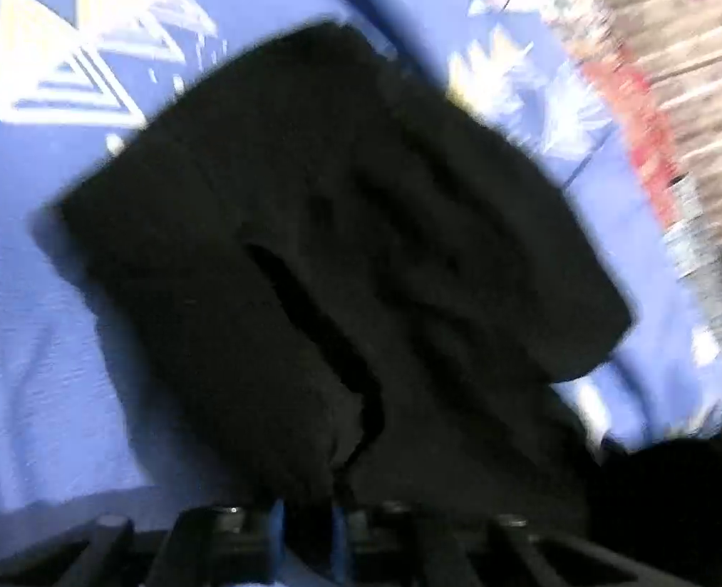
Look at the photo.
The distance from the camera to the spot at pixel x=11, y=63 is 16.6 centimeters.
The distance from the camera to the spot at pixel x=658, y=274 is 59.8 centimeters.
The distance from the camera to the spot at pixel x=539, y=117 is 47.6 centimeters.
